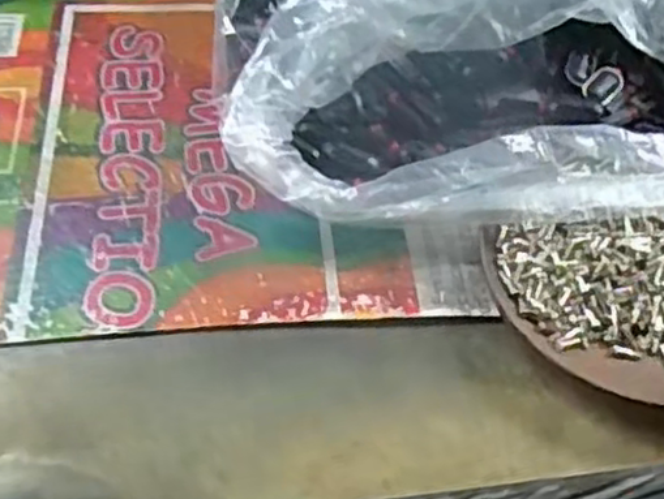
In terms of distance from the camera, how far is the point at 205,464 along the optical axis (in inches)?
10.73

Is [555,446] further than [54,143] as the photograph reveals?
No

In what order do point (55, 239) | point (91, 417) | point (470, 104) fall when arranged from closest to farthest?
point (91, 417), point (55, 239), point (470, 104)

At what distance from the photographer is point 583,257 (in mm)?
306

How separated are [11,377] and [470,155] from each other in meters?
0.171

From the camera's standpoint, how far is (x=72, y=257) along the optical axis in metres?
0.318

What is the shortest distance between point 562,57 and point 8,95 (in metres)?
0.234

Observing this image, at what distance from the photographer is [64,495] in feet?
0.859

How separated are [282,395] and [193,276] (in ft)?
0.186

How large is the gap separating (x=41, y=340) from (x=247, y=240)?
7.8 centimetres

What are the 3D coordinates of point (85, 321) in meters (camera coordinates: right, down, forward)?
(-0.082, 0.024, 0.302)

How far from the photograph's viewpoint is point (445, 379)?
0.964ft

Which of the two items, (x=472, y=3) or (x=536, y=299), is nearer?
(x=536, y=299)

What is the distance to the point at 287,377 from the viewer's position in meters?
0.291

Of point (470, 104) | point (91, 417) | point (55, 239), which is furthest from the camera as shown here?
point (470, 104)

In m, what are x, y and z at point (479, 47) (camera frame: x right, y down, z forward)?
(0.061, -0.084, 0.365)

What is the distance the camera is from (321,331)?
11.88 inches

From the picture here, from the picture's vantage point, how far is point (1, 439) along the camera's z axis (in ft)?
0.898

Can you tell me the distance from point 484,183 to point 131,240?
0.129 metres

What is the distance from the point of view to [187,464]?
272mm

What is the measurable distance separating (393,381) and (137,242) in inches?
4.15

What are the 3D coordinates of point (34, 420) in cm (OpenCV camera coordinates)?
(-9.1, 5.2, 27.9)

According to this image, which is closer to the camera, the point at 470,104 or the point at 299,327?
the point at 299,327
